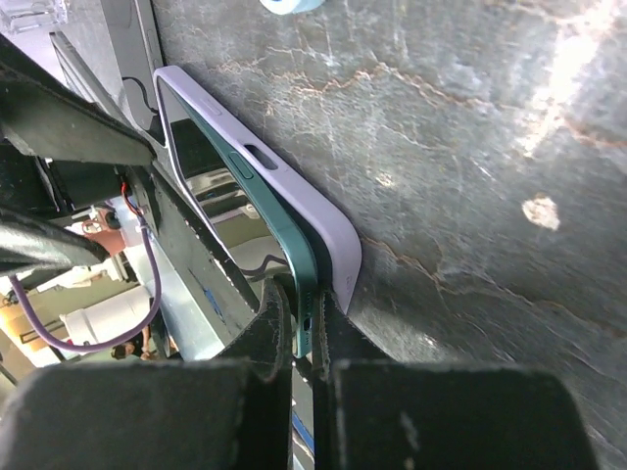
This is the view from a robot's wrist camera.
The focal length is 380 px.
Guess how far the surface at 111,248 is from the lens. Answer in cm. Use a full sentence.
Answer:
In camera coordinates, the surface at 111,248 has a depth of 86 centimetres.
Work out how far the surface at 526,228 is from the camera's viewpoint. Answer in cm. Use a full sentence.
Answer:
From the look of it, the surface at 526,228 is 8 centimetres from the camera.
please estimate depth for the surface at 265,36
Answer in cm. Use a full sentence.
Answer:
The z-distance from the camera to the surface at 265,36 is 12 centimetres.
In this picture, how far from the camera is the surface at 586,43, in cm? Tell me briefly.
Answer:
The surface at 586,43 sits 6 centimetres from the camera.
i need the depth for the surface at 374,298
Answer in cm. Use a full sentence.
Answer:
The distance between the lens and the surface at 374,298 is 13 centimetres.
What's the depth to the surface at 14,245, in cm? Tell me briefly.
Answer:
The surface at 14,245 sits 14 centimetres from the camera.
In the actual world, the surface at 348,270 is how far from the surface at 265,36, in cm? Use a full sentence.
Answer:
The estimated distance from the surface at 265,36 to the surface at 348,270 is 8 centimetres.
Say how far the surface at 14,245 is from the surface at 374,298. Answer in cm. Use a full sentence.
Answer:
Between the surface at 14,245 and the surface at 374,298, the distance is 13 centimetres.
